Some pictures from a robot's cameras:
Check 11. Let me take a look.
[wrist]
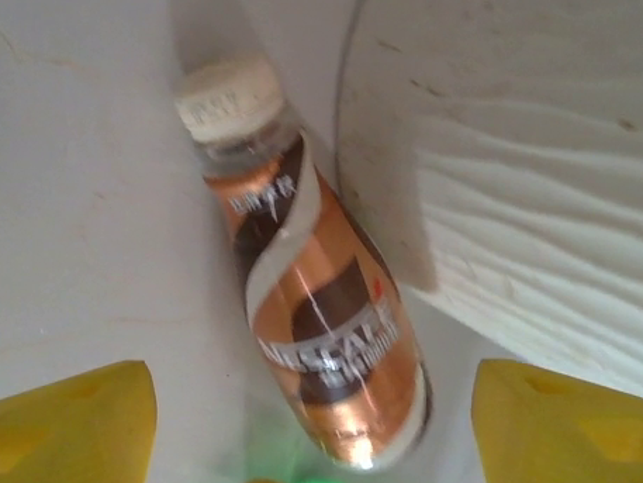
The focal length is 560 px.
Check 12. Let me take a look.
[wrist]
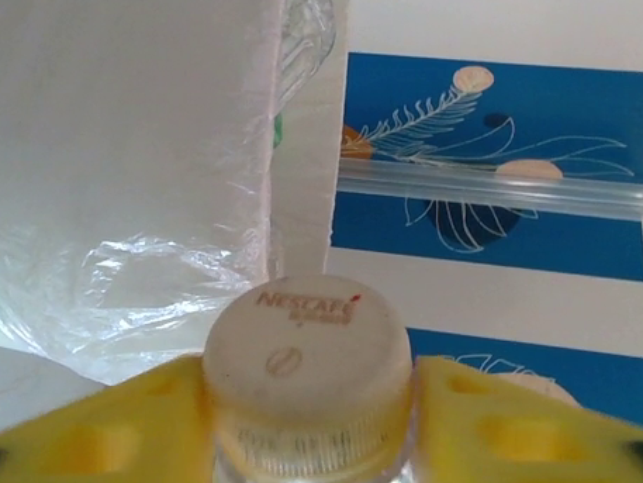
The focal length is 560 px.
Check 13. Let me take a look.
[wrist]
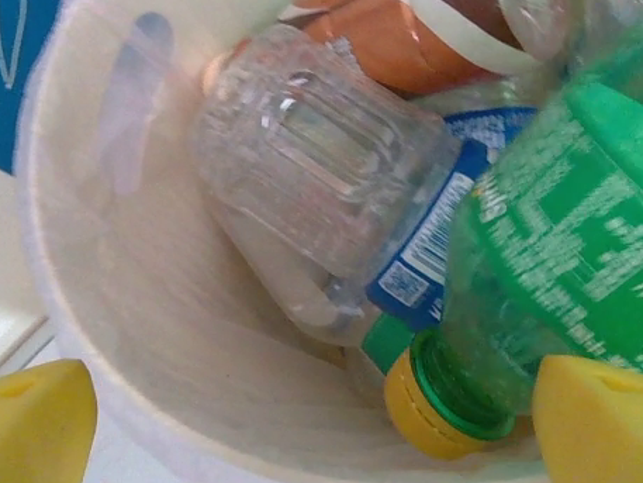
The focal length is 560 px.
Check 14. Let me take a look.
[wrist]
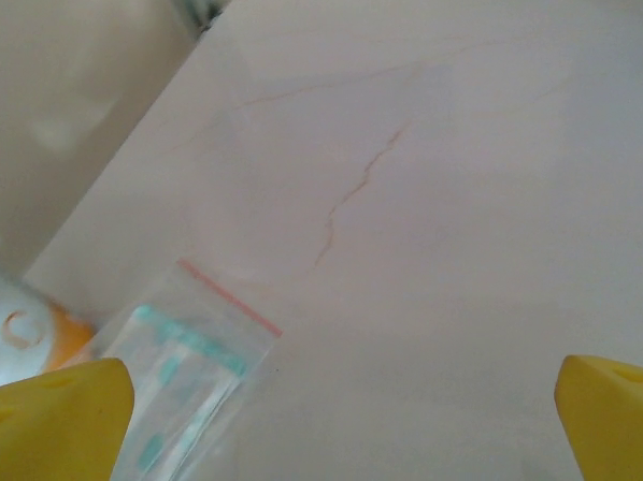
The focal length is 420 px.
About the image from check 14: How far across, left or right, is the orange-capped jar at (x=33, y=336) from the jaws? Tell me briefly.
It comes to 11.9 cm left.
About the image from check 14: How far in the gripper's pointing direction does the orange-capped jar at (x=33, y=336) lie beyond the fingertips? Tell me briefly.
Something like 5.7 cm.
